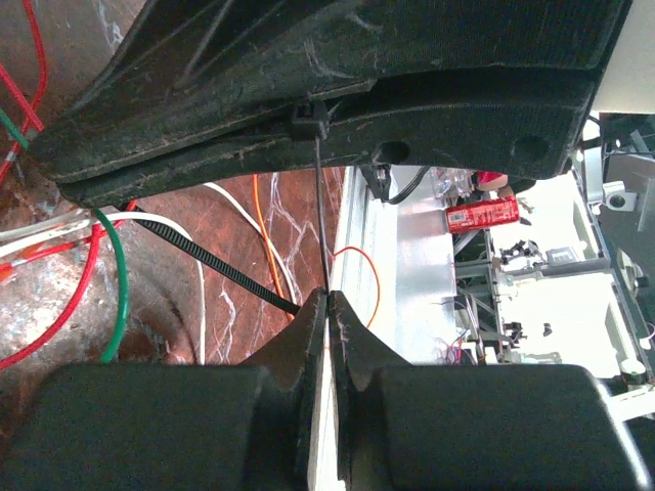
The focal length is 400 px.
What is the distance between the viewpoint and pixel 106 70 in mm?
94

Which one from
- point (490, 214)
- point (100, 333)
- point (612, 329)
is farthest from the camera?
point (612, 329)

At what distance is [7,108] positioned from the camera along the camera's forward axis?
104mm

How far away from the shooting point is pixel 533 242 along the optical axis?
122.60 inches

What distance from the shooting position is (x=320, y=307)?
0.403 ft

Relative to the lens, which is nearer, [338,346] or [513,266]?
[338,346]

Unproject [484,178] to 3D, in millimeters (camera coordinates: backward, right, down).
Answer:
(-815, 318, -140)

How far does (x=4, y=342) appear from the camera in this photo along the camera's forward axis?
9.5 centimetres

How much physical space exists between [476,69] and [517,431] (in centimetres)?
7.7

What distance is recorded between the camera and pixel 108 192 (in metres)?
0.089

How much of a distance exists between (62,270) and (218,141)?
2.46 inches

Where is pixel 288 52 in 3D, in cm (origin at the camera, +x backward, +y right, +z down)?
(-7.5, -0.8, -3.7)

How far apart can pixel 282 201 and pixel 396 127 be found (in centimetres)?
14.5

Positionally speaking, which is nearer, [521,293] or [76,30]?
[76,30]

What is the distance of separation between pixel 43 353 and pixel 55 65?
0.274 feet

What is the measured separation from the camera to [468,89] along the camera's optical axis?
85 mm

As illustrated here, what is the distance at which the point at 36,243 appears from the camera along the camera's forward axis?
4.11 inches

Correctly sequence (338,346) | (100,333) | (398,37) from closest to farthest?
(398,37) < (338,346) < (100,333)

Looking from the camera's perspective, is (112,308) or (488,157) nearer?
(488,157)

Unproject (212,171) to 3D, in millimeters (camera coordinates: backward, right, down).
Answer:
(-91, -27, -17)

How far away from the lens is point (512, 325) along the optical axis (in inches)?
120.73

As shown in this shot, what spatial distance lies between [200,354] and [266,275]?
0.059 meters

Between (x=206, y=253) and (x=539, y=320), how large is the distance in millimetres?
3338
